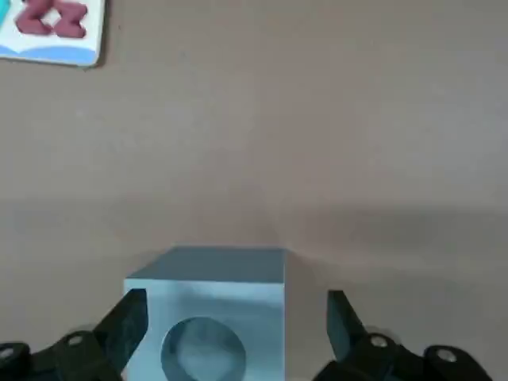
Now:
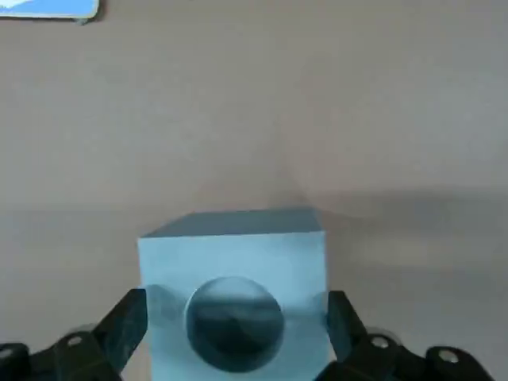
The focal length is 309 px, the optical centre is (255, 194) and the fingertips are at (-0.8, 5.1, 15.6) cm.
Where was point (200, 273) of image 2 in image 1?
[178, 311]
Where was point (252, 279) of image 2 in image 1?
[223, 322]
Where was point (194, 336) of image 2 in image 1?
[169, 367]
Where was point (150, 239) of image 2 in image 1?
[135, 279]
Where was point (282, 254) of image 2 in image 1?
[249, 303]
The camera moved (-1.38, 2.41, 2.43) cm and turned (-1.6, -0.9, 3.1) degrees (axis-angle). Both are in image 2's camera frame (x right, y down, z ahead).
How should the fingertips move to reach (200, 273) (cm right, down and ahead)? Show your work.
Same point in image 1: (178, 311)
Lens distortion: small
Without the rotation = (178, 311) rotated by (1.6, 0.9, -3.1) degrees = (190, 305)
Parallax in y = 305 - 273 = 32 px
Pixels from centre = 305 - 194 = 111 px
Depth = (focal length · move down - pixels from centre · move ahead) / parallax = (309 · 2.41 - 111 · 2.43) / 32 = (744.69 - 269.73) / 32 = 474.96 / 32 = 14.8 cm
Right of the camera = (x - centre x) · depth / focal length = (200 - 255) · 14.8 / 309 = -2.6 cm
Down from the camera = (y - centre y) · depth / focal length = (273 - 194) · 14.8 / 309 = 3.8 cm
Offset = (right, down, depth) - fingertips = (-2.6, 3.8, 14.8) - (-0.8, 5.1, 15.6) = (-1.8, -1.3, -0.8) cm
Between the fingers? maybe
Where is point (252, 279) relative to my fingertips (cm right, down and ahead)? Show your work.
Same point in image 1: (223, 322)
Lens distortion: small
Without the rotation = (223, 322) rotated by (1.6, 0.9, -3.1) degrees = (235, 313)
Parallax in y = 313 - 279 = 34 px
Pixels from centre = 313 - 194 = 119 px
Depth = (focal length · move down - pixels from centre · move ahead) / parallax = (309 · 2.41 - 119 · 2.43) / 34 = (744.69 - 289.17) / 34 = 455.52 / 34 = 13.4 cm
Right of the camera = (x - centre x) · depth / focal length = (252 - 255) · 13.4 / 309 = -0.1 cm
Down from the camera = (y - centre y) · depth / focal length = (279 - 194) · 13.4 / 309 = 3.7 cm
Offset = (right, down, depth) - fingertips = (-0.1, 3.7, 13.4) - (-0.8, 5.1, 15.6) = (0.7, -1.4, -2.2) cm
Between the fingers? maybe
